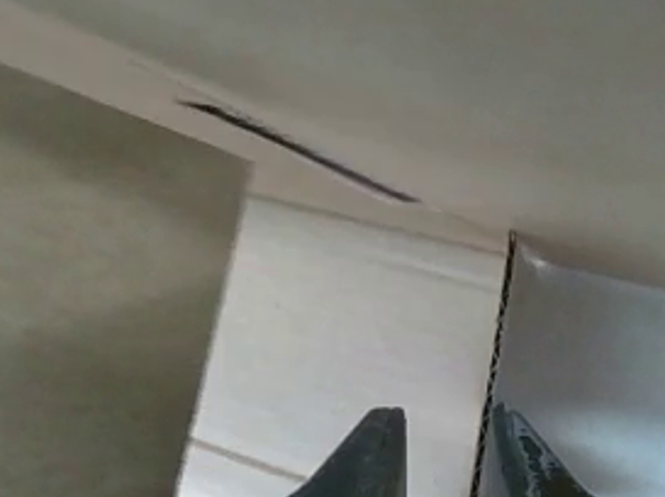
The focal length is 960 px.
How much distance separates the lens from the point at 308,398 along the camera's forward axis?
0.230 meters

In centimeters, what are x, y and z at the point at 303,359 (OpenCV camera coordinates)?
(-0.7, 2.7, 23.1)

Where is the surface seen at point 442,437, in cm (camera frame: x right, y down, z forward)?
(2.5, 4.2, 21.2)

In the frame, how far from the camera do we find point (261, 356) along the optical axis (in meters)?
0.235

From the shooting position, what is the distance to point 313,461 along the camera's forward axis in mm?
229

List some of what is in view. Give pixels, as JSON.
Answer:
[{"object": "box", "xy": [505, 8]}]

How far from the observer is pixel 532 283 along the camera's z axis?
200 mm

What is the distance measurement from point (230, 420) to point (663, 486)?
106 millimetres

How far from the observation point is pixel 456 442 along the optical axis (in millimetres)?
210

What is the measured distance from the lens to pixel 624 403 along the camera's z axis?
0.613 ft

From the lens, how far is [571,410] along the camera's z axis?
0.191 m

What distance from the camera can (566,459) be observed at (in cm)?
19.0
